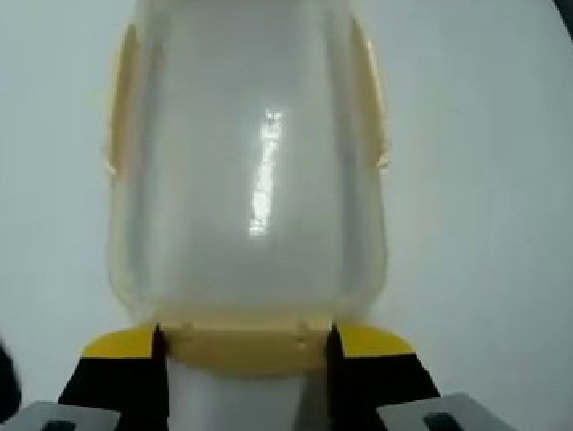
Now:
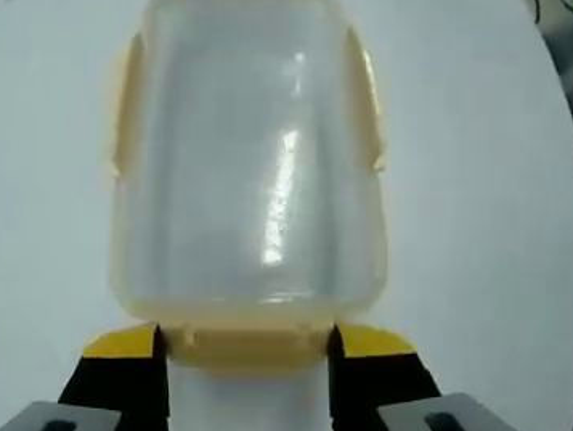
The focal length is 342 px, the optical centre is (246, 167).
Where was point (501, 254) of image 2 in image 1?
out of view
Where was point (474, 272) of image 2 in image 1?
out of view
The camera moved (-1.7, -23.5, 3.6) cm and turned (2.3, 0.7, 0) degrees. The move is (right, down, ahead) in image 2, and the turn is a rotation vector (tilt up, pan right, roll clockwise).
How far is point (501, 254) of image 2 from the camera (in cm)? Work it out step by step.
Same point in image 1: out of view, so can't triangulate
Depth ≈ 18.3 cm
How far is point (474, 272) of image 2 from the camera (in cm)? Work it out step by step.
Same point in image 1: out of view, so can't triangulate
Depth ≈ 18.1 cm
